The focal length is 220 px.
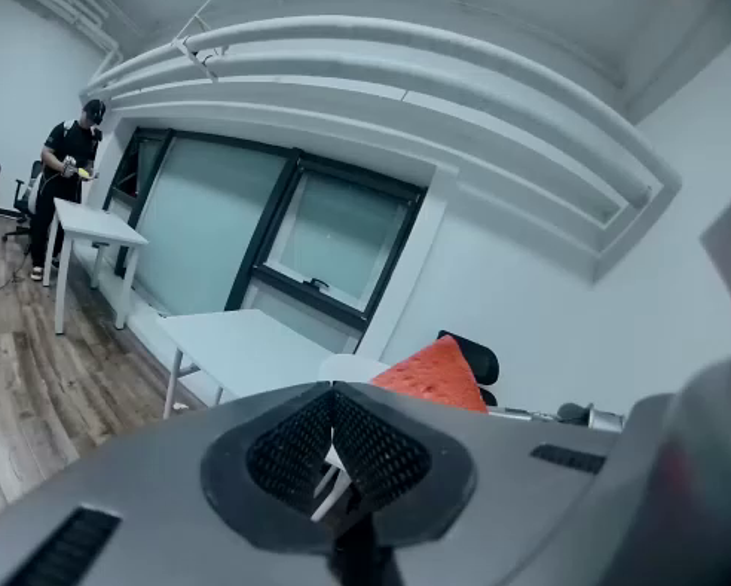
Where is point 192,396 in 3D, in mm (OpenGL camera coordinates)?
(-1059, -692, -1113)

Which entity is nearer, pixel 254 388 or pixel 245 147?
pixel 254 388

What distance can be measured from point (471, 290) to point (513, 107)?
2.588 feet

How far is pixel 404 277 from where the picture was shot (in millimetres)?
1007

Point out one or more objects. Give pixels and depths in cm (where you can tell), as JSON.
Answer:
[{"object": "watermelon", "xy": [439, 375], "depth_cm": 14.9}, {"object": "plate", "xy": [349, 365]}]

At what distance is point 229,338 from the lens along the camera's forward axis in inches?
27.71

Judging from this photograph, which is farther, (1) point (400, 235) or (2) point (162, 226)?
(2) point (162, 226)

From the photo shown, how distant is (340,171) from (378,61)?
675mm

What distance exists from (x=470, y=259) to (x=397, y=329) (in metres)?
0.459

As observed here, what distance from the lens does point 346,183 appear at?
1.337 m

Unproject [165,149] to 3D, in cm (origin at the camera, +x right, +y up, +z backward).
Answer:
(-201.7, 146.1, -146.2)

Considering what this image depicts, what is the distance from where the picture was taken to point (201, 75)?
2.715ft

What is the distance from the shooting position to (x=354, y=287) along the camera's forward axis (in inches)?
54.17

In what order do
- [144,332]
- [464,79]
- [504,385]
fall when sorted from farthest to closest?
[144,332] > [504,385] > [464,79]

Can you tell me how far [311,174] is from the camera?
1348mm

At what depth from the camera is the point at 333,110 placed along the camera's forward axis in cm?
103.6

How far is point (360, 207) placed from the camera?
4.396 feet

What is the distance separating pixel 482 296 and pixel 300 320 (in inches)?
41.45
